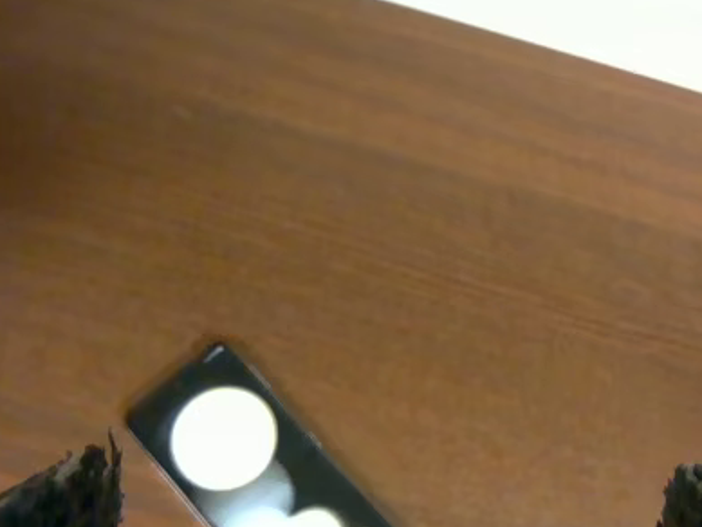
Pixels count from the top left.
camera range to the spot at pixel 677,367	0.370 meters
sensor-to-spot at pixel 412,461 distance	0.336 meters
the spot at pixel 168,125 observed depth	0.429 meters
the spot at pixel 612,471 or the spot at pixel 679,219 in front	the spot at pixel 612,471
